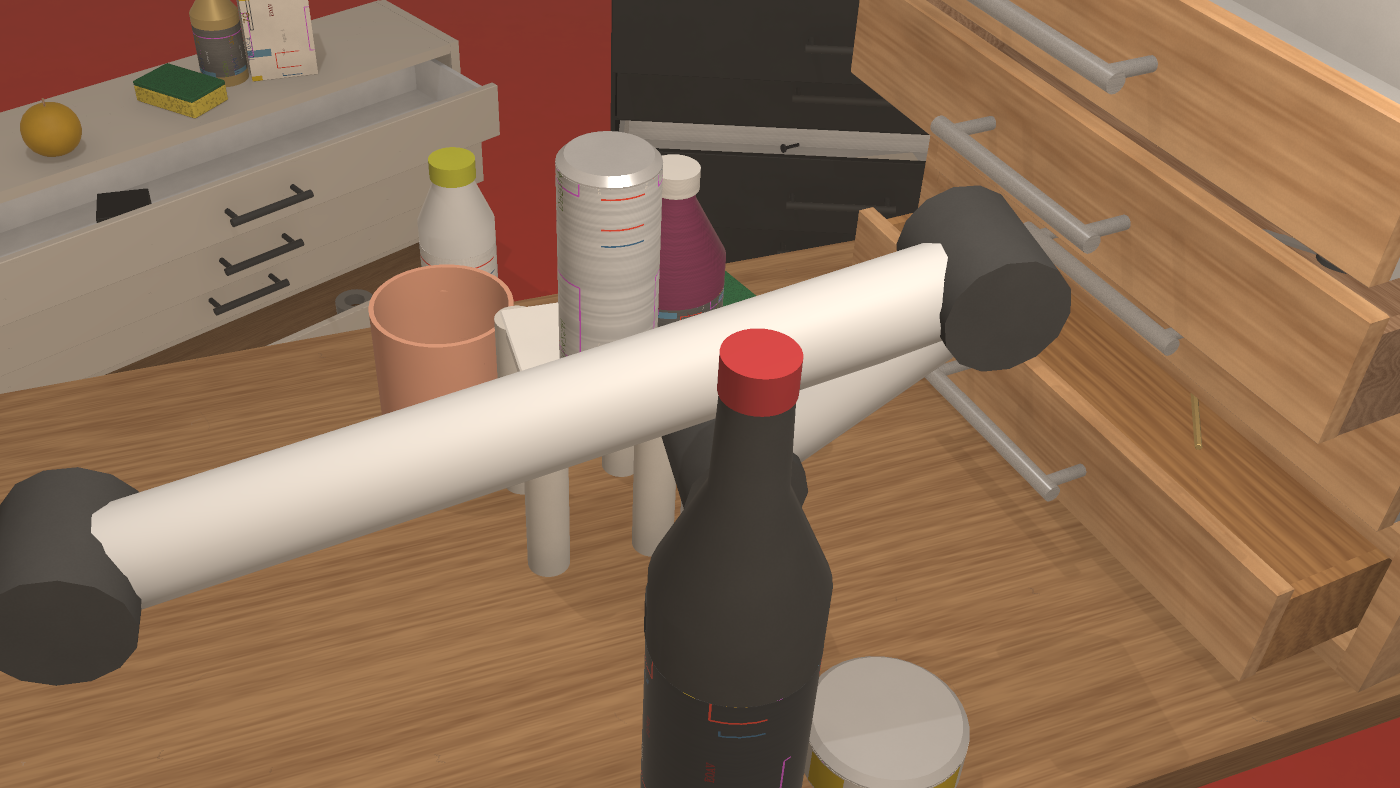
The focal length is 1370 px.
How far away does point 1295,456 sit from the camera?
752 mm

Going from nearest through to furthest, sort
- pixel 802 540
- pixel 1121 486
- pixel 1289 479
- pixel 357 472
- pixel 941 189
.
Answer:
pixel 802 540 → pixel 357 472 → pixel 1121 486 → pixel 1289 479 → pixel 941 189

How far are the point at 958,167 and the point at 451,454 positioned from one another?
508 millimetres

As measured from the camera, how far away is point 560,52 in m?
3.199

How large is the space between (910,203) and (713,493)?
1.624 metres

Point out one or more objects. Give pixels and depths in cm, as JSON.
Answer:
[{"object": "bottle", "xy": [738, 595], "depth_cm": 52.7}]

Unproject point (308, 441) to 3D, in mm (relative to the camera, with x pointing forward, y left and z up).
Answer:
(597, 170, -21)

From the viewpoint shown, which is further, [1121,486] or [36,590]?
[1121,486]

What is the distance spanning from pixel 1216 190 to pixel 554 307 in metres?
0.392

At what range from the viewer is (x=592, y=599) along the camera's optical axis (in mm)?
798

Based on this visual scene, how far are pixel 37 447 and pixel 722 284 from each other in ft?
1.473

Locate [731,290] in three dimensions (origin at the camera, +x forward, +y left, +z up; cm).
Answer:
(99.4, -2.3, 7.5)

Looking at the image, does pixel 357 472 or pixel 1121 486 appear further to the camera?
pixel 1121 486

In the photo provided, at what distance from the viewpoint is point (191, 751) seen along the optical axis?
2.309ft

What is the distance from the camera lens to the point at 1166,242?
2.237ft

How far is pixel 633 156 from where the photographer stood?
674 millimetres

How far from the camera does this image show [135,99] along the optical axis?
1.863 m

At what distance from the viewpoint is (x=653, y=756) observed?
606 mm
